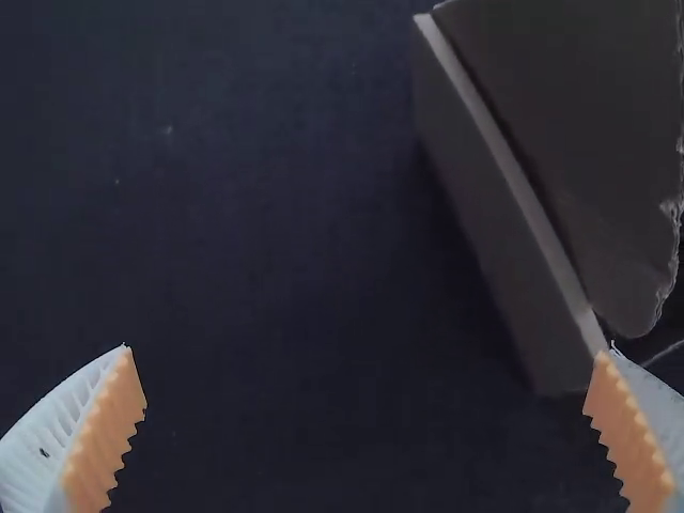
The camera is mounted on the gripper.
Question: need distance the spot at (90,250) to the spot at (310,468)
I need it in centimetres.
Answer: Approximately 14.8 centimetres.

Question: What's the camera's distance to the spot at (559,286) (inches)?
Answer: Maybe 6.1 inches.

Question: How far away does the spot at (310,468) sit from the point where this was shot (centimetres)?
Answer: It's about 23.0 centimetres away.

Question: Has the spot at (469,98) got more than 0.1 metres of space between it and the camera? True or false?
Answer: True

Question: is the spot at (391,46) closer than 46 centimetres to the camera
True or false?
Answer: True

